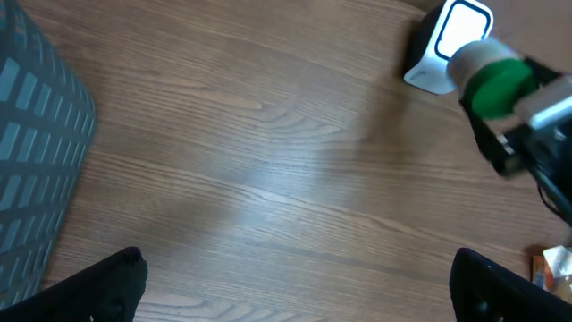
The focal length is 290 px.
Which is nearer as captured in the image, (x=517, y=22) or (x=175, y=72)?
(x=175, y=72)

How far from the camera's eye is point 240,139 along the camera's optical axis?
41.7 cm

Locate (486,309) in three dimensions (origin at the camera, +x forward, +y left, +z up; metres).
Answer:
(0.067, -0.046, -0.034)

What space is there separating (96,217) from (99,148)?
89 millimetres

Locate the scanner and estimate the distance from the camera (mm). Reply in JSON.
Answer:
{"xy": [451, 40], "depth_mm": 431}

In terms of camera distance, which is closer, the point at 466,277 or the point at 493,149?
the point at 466,277

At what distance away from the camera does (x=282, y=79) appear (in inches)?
17.32

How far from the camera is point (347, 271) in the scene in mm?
440

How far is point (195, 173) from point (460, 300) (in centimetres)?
36.6

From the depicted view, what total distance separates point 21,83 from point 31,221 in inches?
5.20

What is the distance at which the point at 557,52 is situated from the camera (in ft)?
1.779

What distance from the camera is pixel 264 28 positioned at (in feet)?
1.442

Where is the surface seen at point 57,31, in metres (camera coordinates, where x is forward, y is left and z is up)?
(0.372, 0.298, 0.169)

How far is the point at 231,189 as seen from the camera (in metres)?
0.408

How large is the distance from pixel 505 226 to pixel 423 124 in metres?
0.244

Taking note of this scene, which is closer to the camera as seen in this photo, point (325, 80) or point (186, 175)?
point (186, 175)

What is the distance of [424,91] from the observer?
50.0cm

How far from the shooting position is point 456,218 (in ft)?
1.624

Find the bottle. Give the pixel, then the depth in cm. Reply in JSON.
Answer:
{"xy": [487, 76], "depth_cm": 29.8}
